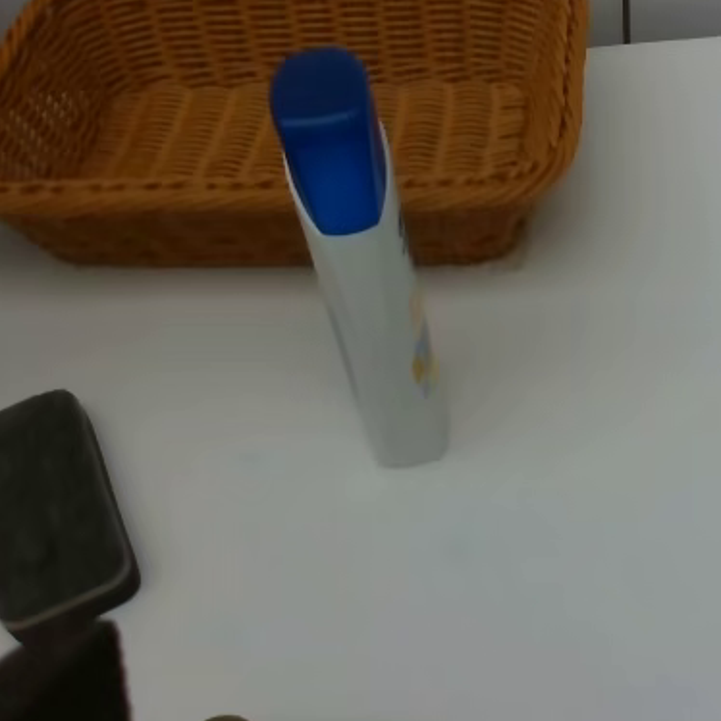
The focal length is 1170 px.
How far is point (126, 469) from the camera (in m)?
0.48
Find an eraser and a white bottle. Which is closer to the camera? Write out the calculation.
Eraser: pixel (45, 509), depth ≈ 44.3 cm
White bottle: pixel (363, 255), depth ≈ 37.9 cm
Compare the depths: 37.9 < 44.3
Answer: white bottle
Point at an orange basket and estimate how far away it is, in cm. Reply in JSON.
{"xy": [243, 139], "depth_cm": 62.1}
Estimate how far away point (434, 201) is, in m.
0.49
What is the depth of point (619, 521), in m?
0.44
